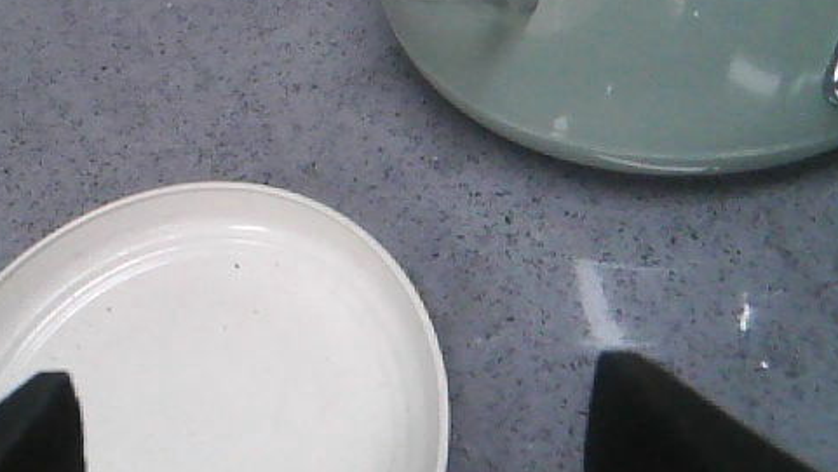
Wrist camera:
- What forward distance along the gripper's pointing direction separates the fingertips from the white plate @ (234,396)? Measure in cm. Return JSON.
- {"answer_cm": 17}
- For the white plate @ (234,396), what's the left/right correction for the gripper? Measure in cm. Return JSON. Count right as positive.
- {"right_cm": -3}
